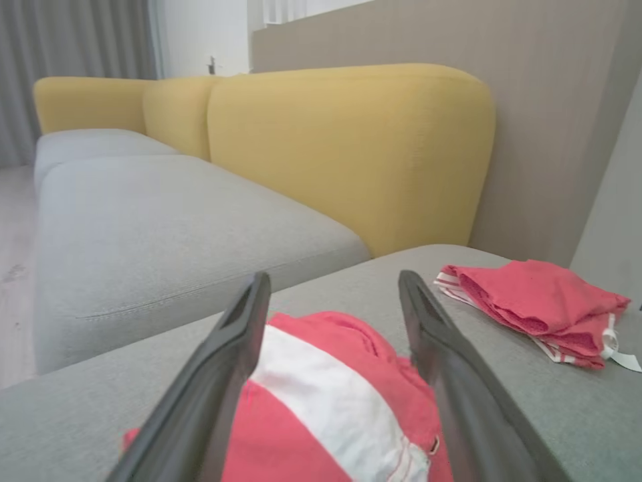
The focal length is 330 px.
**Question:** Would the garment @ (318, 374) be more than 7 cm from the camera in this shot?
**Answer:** yes

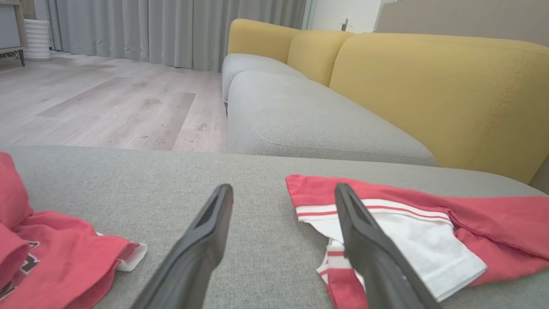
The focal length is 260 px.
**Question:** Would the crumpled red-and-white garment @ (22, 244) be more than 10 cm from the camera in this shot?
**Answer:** yes

